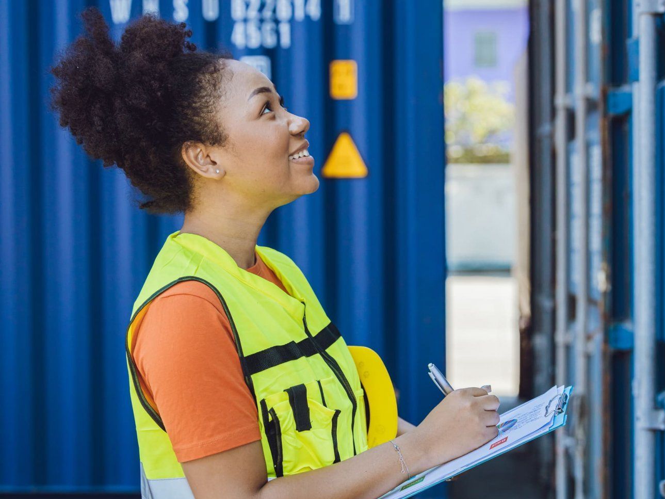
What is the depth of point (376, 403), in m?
3.360
